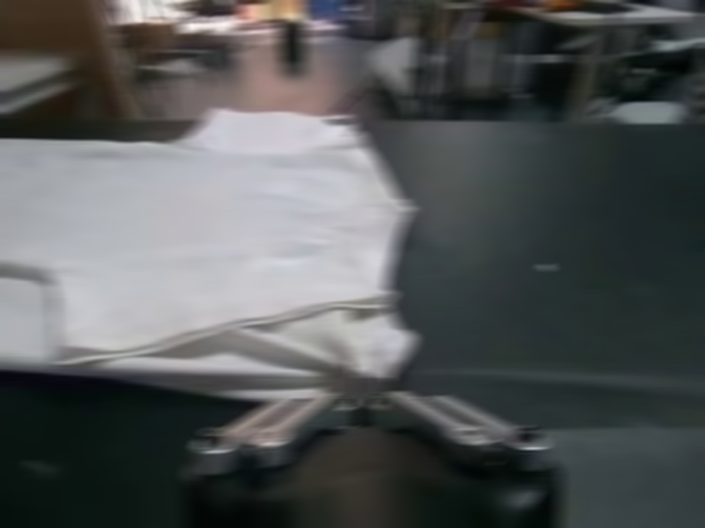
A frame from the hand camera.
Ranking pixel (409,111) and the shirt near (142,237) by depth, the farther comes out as pixel (409,111).
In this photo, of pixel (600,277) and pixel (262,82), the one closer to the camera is pixel (600,277).
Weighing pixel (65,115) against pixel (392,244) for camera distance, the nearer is pixel (392,244).
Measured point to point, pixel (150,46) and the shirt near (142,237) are 4.99 meters apart.
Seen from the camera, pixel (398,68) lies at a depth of 3.10 meters.
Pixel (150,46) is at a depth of 4.51 meters.
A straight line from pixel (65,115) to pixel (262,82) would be 3.22 meters long.
